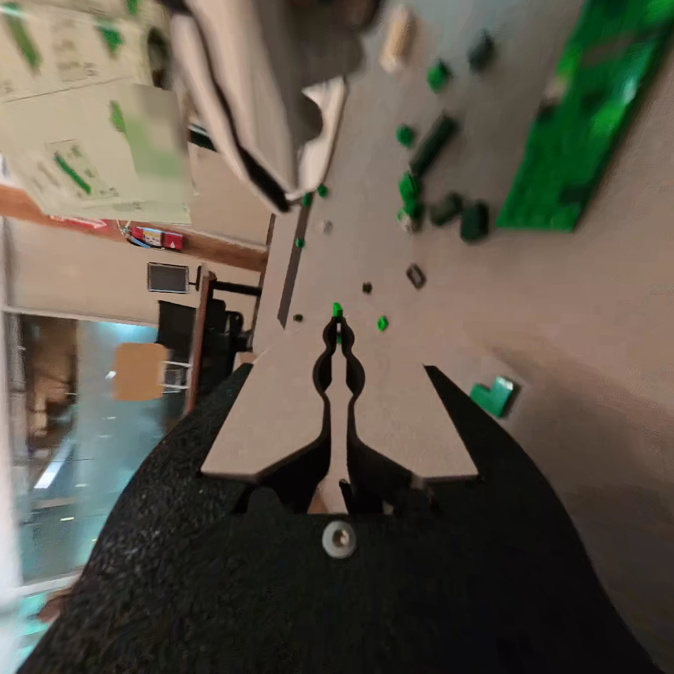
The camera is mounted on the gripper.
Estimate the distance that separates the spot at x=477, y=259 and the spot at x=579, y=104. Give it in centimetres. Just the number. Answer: 6.2
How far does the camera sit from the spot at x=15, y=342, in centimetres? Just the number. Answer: 300.5
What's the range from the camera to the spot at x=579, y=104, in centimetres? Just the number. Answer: 10.6
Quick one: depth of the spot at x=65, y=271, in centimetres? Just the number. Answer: 296.7
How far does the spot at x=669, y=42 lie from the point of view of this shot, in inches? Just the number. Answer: 3.6
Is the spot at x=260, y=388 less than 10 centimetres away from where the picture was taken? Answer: yes
